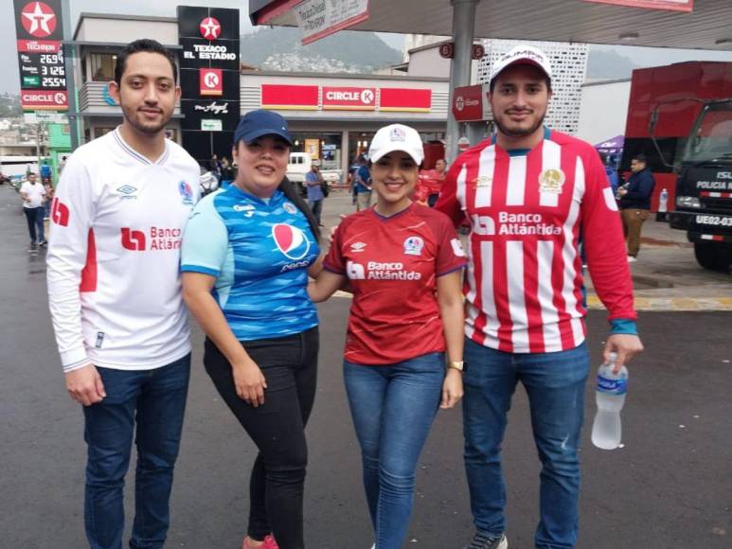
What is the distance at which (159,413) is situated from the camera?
247 centimetres

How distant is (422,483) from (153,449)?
159cm

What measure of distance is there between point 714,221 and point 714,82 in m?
8.01

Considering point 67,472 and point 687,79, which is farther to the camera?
point 687,79

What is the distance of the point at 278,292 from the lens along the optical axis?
2.37 meters

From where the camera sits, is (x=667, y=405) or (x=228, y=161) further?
(x=228, y=161)

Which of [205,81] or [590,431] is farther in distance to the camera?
[205,81]

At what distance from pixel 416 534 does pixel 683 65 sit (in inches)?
664

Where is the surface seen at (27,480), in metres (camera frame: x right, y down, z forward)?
(-1.91, 1.16, 3.45)

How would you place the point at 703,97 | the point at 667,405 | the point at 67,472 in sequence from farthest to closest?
1. the point at 703,97
2. the point at 667,405
3. the point at 67,472

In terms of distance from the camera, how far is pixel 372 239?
249 cm

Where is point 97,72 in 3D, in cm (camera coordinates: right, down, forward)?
(-1340, -1007, 3039)

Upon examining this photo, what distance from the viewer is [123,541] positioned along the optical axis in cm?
292

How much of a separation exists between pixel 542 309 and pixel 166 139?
66.2 inches

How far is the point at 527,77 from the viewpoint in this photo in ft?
7.87

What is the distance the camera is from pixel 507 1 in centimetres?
959

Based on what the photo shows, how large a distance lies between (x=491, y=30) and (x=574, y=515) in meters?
11.3

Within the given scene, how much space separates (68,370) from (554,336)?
185 cm

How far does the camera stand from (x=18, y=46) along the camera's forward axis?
17812 mm

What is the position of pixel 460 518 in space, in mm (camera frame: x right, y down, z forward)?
(486, 1251, 3131)

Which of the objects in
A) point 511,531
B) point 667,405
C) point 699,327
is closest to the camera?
point 511,531

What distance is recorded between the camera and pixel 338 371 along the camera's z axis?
538 centimetres

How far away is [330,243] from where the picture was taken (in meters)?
2.65
